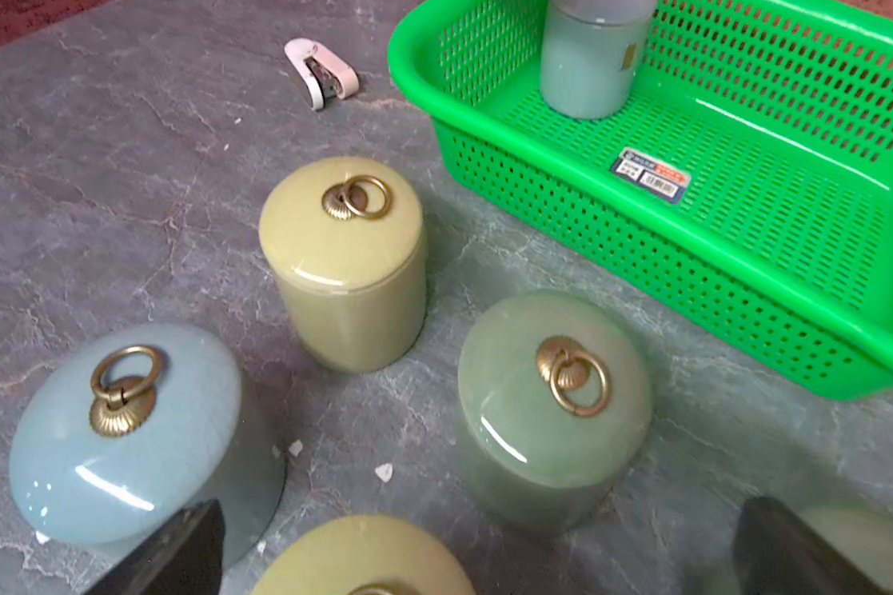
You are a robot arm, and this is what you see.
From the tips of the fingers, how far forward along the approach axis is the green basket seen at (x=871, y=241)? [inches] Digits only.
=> 10.8
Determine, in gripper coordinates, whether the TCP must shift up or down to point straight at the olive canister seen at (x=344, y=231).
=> down
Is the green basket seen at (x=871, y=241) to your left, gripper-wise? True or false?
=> false
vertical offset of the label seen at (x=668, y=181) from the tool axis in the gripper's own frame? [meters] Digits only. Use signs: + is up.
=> -0.065
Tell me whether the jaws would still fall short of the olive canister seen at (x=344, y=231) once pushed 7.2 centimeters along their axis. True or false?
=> true
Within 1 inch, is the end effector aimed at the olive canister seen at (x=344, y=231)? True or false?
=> false
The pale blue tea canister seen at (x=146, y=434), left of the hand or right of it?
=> left
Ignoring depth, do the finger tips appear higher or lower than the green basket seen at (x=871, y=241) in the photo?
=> lower
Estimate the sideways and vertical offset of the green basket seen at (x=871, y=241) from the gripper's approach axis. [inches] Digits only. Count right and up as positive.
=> (11.1, -3.5)
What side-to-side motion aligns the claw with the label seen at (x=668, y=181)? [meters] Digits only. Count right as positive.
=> 0.147
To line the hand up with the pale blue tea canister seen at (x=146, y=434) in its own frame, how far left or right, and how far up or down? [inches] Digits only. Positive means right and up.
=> (-4.6, -2.4)
